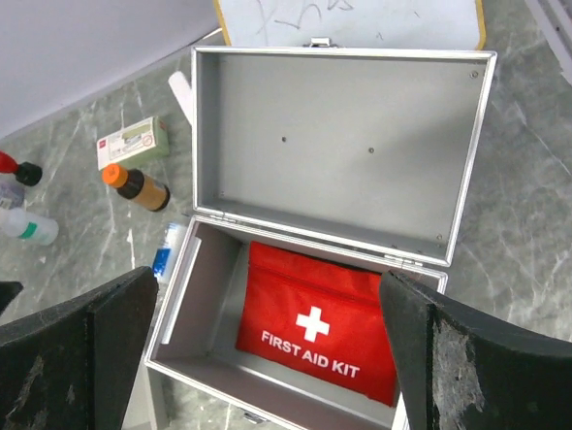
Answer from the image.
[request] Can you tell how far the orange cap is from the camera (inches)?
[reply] Around 19.2 inches.
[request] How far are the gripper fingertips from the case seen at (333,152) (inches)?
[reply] Around 9.0 inches.
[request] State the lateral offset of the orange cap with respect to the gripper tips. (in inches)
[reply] Left by 8.4 inches.
